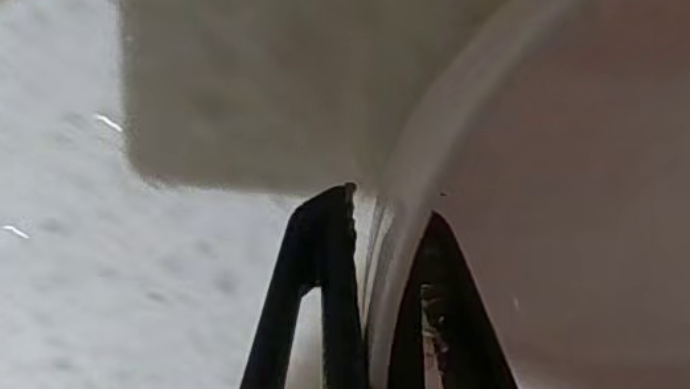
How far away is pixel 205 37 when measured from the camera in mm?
139

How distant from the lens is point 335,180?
0.151 meters

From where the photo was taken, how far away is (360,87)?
0.144 meters

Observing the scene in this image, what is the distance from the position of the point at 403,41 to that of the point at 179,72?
0.121ft

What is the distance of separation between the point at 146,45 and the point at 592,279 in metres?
0.089

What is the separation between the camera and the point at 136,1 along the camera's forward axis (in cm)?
13.6

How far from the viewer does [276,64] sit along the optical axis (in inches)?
5.56

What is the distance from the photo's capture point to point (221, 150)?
0.148 m

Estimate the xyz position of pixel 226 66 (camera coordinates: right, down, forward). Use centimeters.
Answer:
(-2.0, -2.1, 14.1)

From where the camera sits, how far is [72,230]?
0.155m

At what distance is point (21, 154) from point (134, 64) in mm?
28

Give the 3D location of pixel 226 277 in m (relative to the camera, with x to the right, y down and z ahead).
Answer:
(-0.023, 0.016, 0.159)

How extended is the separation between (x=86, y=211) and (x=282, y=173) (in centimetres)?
3.7

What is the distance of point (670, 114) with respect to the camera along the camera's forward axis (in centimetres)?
14.9

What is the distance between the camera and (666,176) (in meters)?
0.154

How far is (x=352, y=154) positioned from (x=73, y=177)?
5.0 cm

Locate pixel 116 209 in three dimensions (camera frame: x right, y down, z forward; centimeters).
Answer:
(-4.2, 0.3, 15.3)

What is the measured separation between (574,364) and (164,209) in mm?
82
